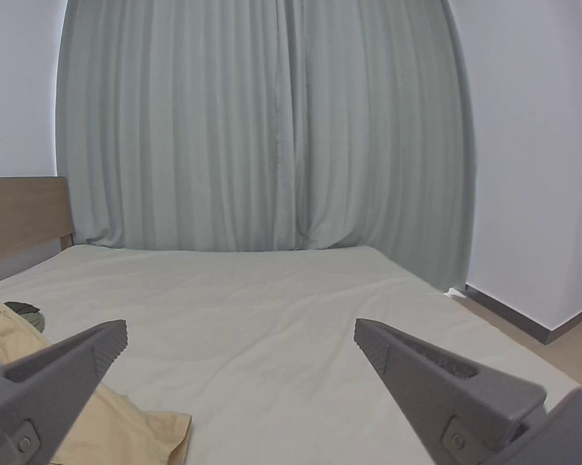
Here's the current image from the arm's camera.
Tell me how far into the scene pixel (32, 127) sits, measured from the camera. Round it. approx. 0.9 m
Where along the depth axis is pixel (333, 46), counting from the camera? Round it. approx. 1.2 m
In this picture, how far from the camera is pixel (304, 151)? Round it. approx. 1.4 m
